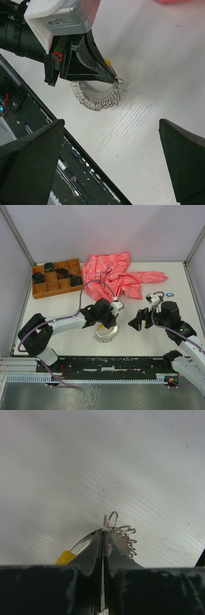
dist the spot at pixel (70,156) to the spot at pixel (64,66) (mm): 233
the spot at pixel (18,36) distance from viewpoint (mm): 189
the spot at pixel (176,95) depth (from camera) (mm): 277
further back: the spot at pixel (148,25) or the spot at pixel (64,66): spot at pixel (148,25)
